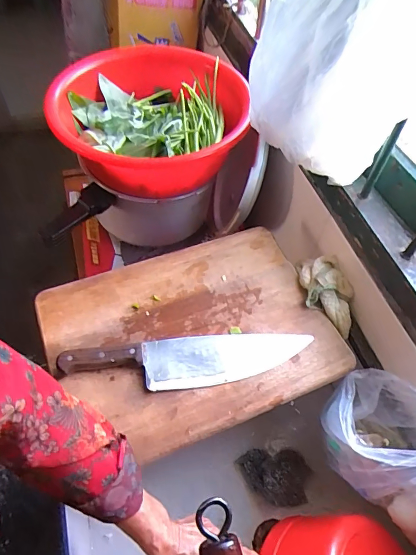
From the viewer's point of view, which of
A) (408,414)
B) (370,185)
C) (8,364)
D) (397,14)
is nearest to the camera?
(8,364)

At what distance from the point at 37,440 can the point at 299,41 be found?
52.3cm

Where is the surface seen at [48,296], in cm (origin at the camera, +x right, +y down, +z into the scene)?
(-24.1, 2.8, 57.2)

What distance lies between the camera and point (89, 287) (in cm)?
58.3

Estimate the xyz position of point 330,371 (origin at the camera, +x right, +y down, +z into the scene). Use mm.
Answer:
(170, 130, 524)

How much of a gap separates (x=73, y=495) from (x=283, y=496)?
37.0cm

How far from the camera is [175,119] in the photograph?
736mm

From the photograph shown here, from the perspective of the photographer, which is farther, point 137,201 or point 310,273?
point 137,201

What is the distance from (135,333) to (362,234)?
0.371 metres

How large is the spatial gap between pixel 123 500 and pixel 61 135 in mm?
540

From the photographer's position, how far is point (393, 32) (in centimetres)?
44.1

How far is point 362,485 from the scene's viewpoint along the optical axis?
50.2cm

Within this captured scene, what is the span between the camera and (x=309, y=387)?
0.511 metres

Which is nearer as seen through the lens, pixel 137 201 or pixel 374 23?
pixel 374 23

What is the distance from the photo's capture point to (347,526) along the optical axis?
1.546 feet

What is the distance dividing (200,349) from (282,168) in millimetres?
404

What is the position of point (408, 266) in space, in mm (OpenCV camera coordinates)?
(265, -15, 501)

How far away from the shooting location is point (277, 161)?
71.2 centimetres

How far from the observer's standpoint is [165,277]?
1.986 feet

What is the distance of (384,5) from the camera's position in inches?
16.35

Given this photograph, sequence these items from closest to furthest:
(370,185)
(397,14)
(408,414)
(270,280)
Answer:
(397,14) → (408,414) → (370,185) → (270,280)

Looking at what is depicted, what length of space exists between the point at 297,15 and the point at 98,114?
49.8 centimetres
